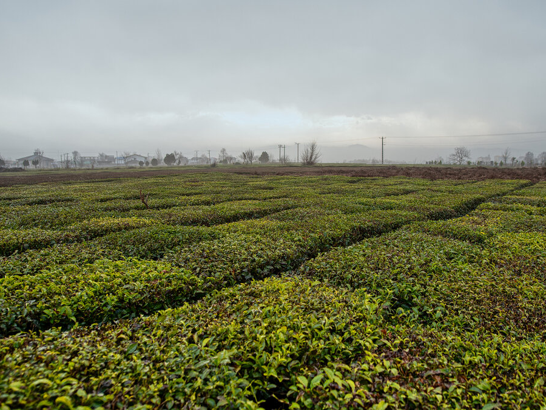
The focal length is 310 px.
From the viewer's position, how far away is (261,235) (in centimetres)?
882

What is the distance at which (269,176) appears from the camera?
37.9 m

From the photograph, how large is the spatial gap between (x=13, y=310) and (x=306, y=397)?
433cm

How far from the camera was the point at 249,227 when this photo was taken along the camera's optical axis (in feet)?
31.9

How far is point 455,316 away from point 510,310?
867 millimetres

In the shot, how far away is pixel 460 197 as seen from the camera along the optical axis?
15313 mm

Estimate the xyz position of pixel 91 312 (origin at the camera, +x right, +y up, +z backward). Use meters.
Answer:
(-2.71, -1.63, -4.96)

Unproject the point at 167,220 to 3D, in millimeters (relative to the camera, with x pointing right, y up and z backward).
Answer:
(-3767, -576, -11587)

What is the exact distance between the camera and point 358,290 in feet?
17.0

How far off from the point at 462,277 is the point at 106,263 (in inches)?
276

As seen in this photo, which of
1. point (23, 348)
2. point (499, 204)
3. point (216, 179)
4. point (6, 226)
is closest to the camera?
point (23, 348)

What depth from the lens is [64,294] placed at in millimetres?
5190

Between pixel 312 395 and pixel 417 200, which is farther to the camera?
pixel 417 200

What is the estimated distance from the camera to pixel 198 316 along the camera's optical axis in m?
4.47

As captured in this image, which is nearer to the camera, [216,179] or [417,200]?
[417,200]

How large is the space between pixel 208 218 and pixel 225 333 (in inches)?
334

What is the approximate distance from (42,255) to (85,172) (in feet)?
211

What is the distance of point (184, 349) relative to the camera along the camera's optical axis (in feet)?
11.6

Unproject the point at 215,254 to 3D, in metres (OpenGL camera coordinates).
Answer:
(-1.27, -1.12, -7.09)

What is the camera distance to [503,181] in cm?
2661

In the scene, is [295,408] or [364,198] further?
[364,198]

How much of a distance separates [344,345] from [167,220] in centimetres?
937

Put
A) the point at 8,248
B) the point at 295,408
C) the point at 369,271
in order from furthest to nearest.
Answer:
the point at 8,248 > the point at 369,271 > the point at 295,408
